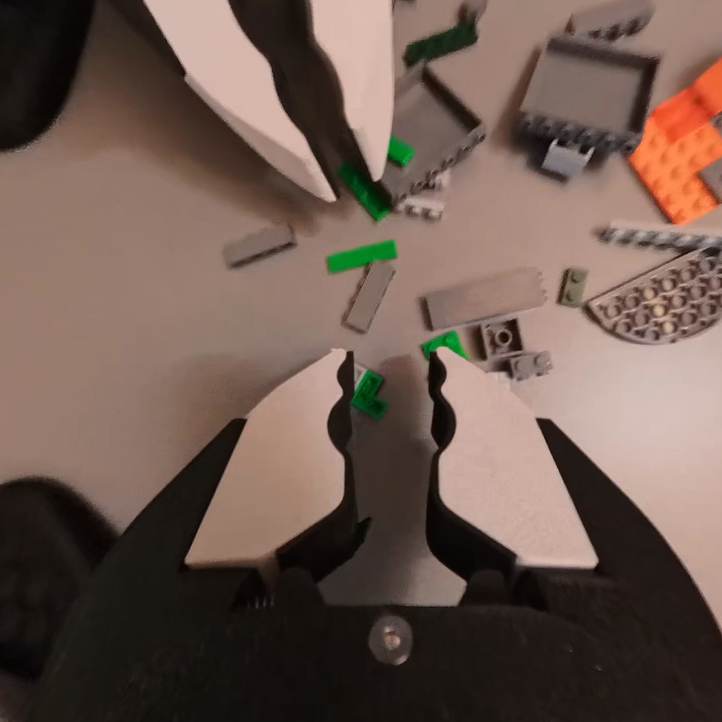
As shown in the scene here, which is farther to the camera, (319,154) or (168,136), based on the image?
(168,136)

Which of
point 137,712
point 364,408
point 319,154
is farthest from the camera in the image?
point 364,408

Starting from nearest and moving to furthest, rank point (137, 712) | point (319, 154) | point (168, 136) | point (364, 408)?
point (137, 712)
point (319, 154)
point (364, 408)
point (168, 136)

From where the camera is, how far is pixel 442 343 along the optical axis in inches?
6.42

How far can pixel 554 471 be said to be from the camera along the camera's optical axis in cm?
7.5

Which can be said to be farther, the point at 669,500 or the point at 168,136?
the point at 168,136

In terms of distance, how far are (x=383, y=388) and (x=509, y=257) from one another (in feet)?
0.267

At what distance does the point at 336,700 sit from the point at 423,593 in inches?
5.41

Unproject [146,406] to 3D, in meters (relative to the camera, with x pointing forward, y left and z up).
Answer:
(0.195, 0.106, -0.023)

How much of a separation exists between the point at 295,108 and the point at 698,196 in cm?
18.4

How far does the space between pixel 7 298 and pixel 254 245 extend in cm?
14.4

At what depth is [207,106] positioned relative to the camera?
0.657ft

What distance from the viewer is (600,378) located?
151 millimetres

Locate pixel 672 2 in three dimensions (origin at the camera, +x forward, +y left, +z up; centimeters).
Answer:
(15.7, -13.6, 15.5)

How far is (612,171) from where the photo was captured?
15.7 cm

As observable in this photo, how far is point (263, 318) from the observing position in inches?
7.31

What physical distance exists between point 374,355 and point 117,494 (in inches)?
5.81

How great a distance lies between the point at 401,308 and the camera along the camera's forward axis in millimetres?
172

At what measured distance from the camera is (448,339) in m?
0.161

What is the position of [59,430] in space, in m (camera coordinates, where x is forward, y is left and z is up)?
(0.204, 0.153, -0.037)

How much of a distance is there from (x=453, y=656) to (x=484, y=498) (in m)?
0.030

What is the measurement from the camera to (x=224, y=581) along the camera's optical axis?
60 millimetres
